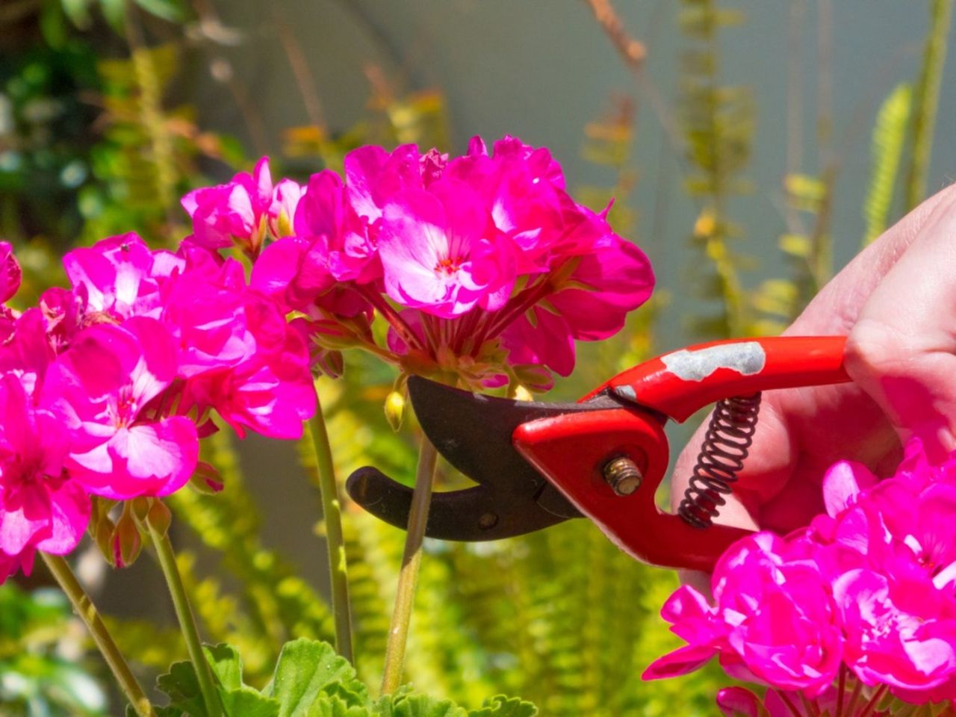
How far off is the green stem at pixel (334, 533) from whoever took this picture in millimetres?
409 mm
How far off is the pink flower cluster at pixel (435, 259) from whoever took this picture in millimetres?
384 mm
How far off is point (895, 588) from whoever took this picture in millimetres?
363 mm
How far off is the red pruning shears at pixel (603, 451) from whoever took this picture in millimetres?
435 mm
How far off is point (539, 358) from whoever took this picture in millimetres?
419 mm
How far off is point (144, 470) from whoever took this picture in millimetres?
349 mm
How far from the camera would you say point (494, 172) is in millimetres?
387 mm
